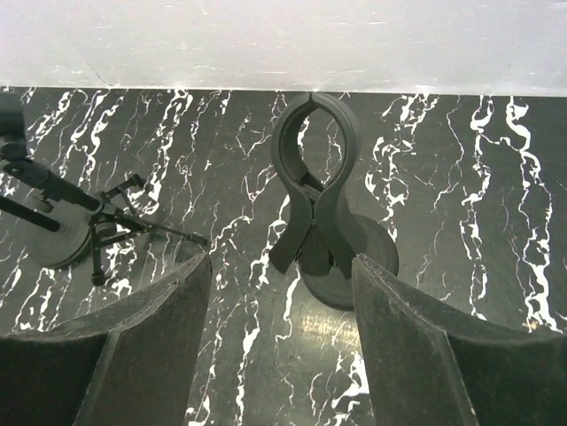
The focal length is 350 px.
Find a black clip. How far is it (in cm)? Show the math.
Location: (320, 237)
Endpoints: (317, 275), (322, 93)
Size in pixels = √((322 − 317)² + (275 − 93)²) = 182 px
Real size ≈ 9.7 cm
Distance from the camera = focal length × real size / size in pixels = 350 × 9.7 / 182 = 18.7 cm
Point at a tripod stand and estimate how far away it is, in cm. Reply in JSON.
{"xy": [73, 226], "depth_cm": 48.9}
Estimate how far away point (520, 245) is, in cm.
36.3
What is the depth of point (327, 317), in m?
0.382
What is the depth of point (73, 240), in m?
0.482
